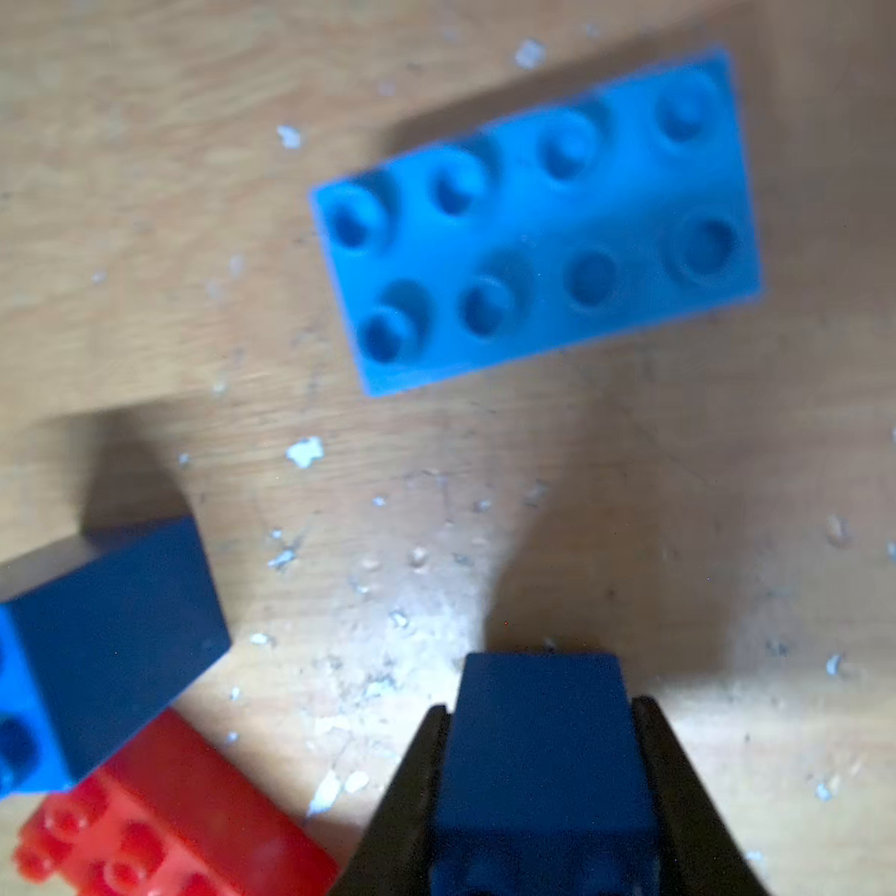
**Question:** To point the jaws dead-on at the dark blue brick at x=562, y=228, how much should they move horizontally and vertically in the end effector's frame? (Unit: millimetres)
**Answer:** 5 right, 81 up

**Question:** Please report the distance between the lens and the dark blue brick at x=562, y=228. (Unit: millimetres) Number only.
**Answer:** 74

